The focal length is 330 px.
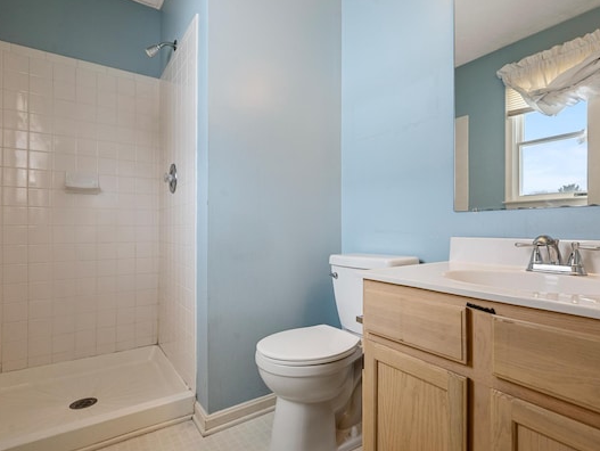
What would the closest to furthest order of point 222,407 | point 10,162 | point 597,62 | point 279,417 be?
point 597,62 → point 279,417 → point 222,407 → point 10,162

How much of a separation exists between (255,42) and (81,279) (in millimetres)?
1774

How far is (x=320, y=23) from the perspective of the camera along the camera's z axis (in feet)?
6.34

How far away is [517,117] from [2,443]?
2.28m

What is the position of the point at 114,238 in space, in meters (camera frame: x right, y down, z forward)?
(-1.22, 0.09, 2.27)

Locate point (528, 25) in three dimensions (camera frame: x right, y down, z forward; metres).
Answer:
(0.83, -0.72, 1.15)

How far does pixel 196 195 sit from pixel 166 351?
1145mm

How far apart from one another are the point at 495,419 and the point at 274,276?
3.90 feet

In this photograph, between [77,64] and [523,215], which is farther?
[77,64]

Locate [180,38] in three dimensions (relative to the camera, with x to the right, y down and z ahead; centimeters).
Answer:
(-68, -107, 196)

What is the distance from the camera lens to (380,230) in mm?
1693

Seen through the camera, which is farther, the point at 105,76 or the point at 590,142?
the point at 105,76

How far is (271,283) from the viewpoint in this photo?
1724 mm

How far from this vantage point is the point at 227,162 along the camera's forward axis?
1.60 metres

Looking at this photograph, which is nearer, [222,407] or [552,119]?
[552,119]

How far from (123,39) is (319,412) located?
8.47 ft

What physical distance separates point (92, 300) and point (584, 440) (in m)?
2.46

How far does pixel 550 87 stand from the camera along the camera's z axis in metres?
1.08

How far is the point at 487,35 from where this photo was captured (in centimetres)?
127

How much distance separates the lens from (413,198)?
4.99 ft

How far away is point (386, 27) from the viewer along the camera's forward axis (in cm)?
169

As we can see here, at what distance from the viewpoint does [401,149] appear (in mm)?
1582

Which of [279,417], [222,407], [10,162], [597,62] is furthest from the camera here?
[10,162]
